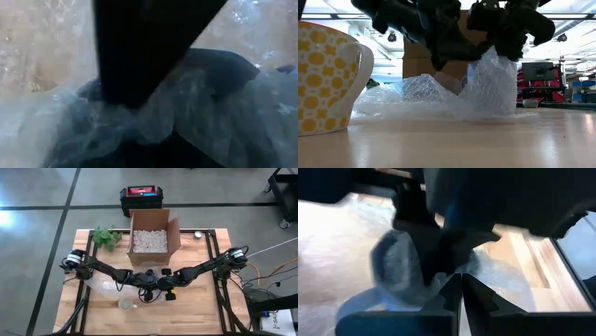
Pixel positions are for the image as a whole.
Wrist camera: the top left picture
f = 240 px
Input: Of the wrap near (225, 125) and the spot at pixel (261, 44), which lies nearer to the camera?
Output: The closer one is the wrap near (225, 125).
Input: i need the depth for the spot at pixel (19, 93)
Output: Estimated at 0.155 m.
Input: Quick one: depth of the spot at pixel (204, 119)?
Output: Depth: 0.109 m.
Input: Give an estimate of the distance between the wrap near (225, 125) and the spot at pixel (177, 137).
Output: About 0.038 m apart.
